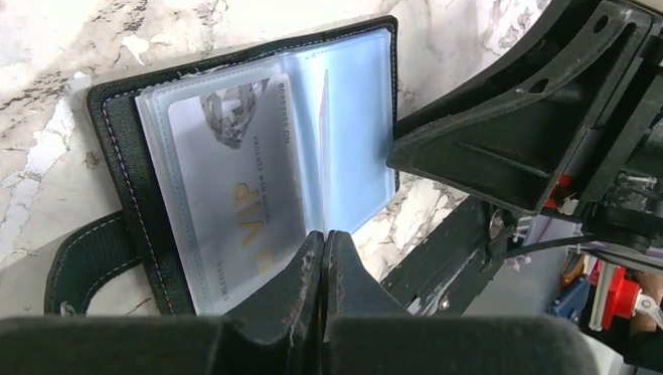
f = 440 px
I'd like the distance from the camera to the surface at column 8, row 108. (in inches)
4.7

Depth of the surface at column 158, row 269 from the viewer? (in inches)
5.9

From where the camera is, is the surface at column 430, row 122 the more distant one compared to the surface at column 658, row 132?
yes

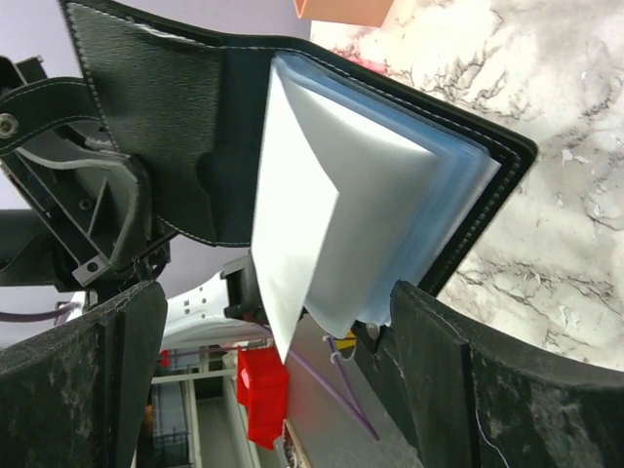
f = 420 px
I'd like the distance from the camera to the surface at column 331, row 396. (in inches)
23.7

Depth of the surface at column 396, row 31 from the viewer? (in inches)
16.3

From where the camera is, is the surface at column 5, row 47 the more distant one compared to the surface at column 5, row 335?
no

